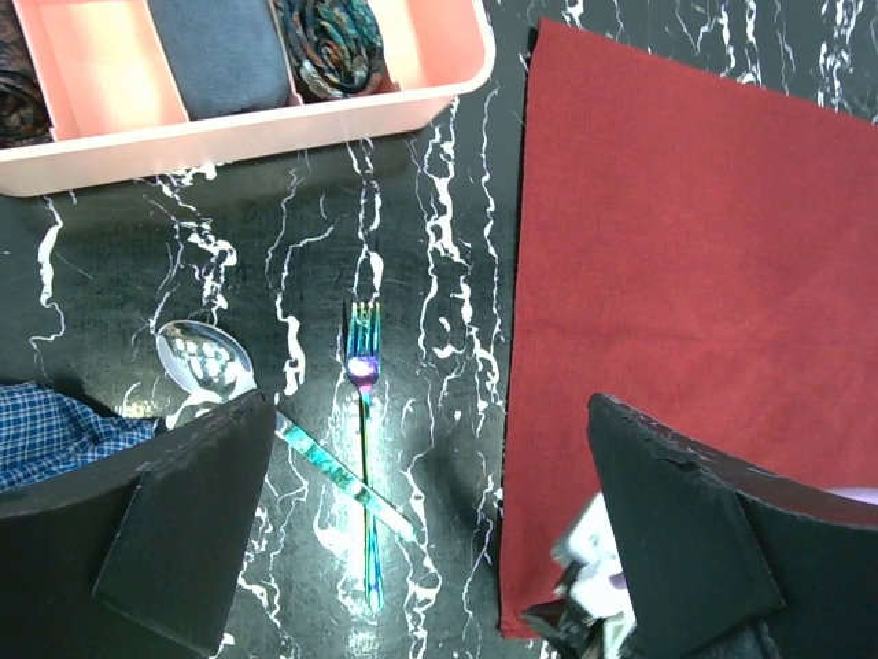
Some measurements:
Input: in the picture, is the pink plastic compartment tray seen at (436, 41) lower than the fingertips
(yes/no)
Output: No
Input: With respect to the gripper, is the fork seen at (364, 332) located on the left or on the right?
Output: Left
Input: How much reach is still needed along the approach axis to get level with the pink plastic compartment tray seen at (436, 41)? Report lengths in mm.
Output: 310 mm
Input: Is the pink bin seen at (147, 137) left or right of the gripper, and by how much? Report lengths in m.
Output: Left by 0.142 m
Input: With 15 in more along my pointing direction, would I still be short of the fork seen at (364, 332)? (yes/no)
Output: No
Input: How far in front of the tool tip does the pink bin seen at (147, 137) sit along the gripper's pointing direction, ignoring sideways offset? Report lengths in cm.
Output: 15.7 cm
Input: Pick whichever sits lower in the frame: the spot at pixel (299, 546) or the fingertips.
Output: The spot at pixel (299, 546)
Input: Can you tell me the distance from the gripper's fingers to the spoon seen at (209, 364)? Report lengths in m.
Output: 0.213 m
